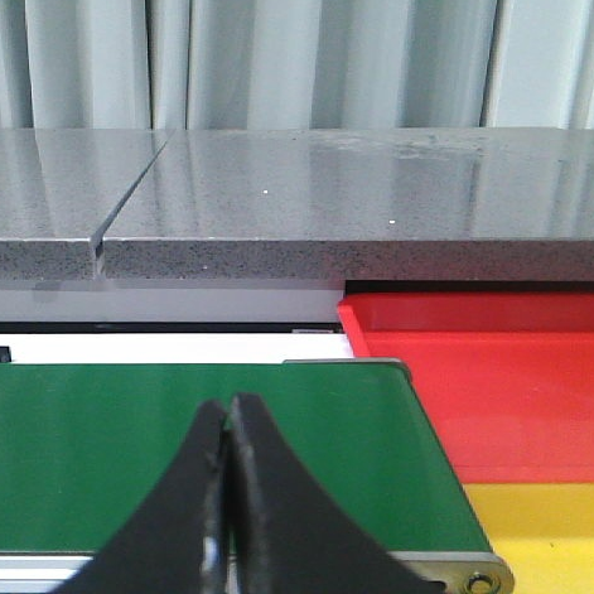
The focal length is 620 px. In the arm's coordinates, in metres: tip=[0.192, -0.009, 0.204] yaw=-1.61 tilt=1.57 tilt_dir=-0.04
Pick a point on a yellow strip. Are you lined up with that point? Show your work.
Yellow strip: pixel (561, 536)
Where the gripper would land, going straight down: below the image
Error right in the image ≈ 0.175 m
Error up in the image ≈ 0.174 m
Image right, in the arm's axes = (cos(yaw), sin(yaw)) = (cos(-1.61), sin(-1.61)) = (-0.039, -0.999)
Image up, in the arm's axes = (-sin(yaw), cos(yaw)) = (0.999, -0.039)
Move = error right × image right + error up × image up = 0.175 × (-0.039, -0.999) + 0.174 × (0.999, -0.039) = (0.167, -0.182) m
Goal = tip + move = (0.192, -0.009) + (0.167, -0.182) = (0.359, -0.191) m
Distance to move = √(0.167² + (-0.182)²) = 0.247 m
Lined up (within 0.02 m)? 0.247 ≥ 0.02, so no
